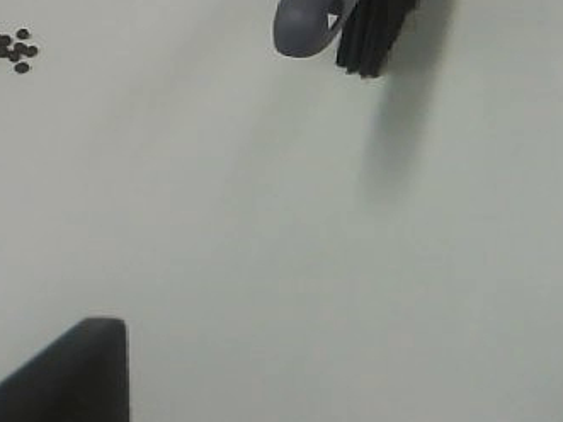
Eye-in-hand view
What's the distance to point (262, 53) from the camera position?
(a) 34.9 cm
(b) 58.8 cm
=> (b) 58.8 cm
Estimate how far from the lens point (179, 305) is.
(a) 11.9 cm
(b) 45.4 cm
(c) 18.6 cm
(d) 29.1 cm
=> (b) 45.4 cm
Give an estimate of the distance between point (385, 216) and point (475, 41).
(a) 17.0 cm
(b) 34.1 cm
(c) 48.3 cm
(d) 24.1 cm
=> (a) 17.0 cm
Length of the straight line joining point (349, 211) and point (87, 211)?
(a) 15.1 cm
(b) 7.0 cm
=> (a) 15.1 cm
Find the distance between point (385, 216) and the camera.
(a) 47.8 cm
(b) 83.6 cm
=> (a) 47.8 cm
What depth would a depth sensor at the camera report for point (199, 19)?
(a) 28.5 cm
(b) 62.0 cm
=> (b) 62.0 cm
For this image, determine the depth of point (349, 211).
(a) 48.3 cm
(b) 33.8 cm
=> (a) 48.3 cm
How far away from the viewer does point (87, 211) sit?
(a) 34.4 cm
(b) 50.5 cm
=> (b) 50.5 cm
